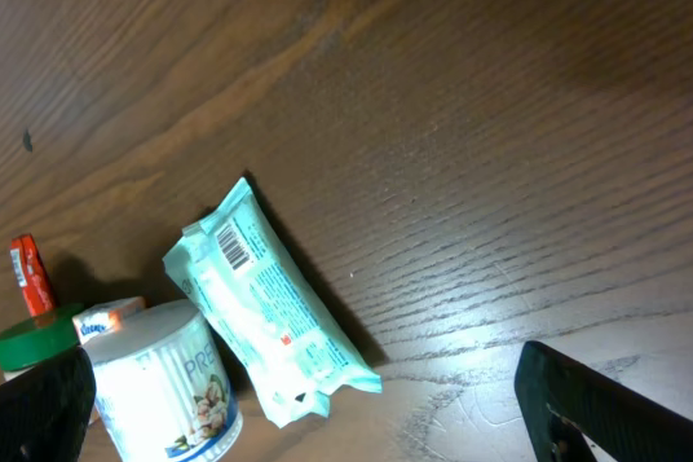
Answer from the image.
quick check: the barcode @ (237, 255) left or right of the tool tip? Left.
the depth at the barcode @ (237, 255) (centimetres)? 23.1 centimeters.
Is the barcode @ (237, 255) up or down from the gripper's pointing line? Down.
